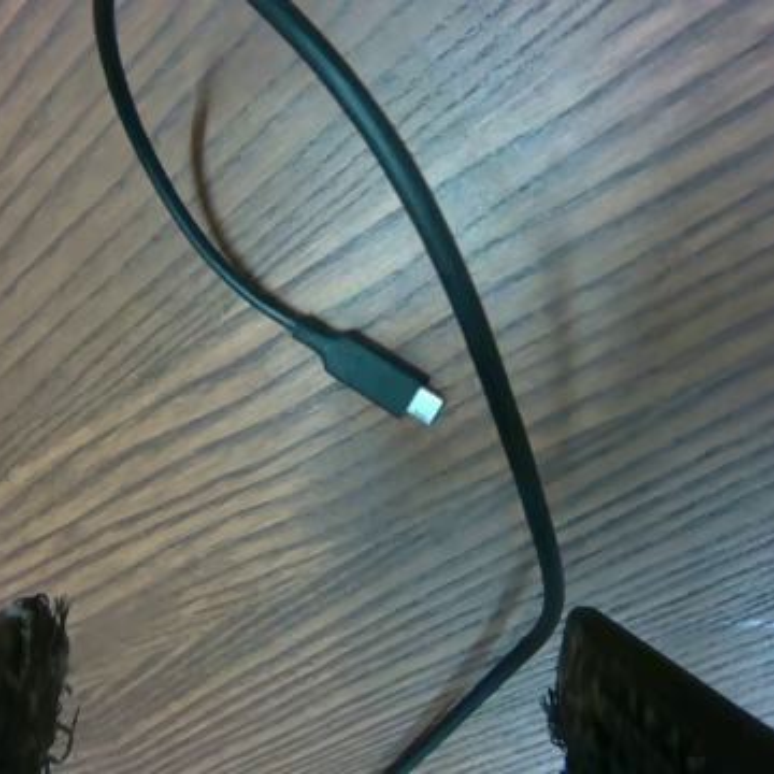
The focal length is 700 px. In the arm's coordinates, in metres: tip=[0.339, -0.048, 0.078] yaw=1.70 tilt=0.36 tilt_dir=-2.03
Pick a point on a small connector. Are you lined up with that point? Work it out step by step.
Small connector: pixel (362, 364)
Spot straight below the gripper: (426, 448)
Error right in the image ≈ -0.016 m
Error up in the image ≈ 0.021 m
Image right, in the arm's axes = (cos(yaw), sin(yaw)) = (cos(1.70), sin(1.70)) = (-0.129, 0.992)
Image up, in the arm's axes = (-sin(yaw), cos(yaw)) = (-0.992, -0.129)
Move = error right * image right + error up * image up = -0.016 * (-0.129, 0.992) + 0.021 * (-0.992, -0.129) = (-0.019, -0.019) m
Target = tip + move = (0.339, -0.048) + (-0.019, -0.019) = (0.320, -0.067) m
Distance to move = sqrt((-0.019)^2 + (-0.019)^2) = 0.027 m
Lined up (within 0.02 m)? 0.027 >= 0.02, so no
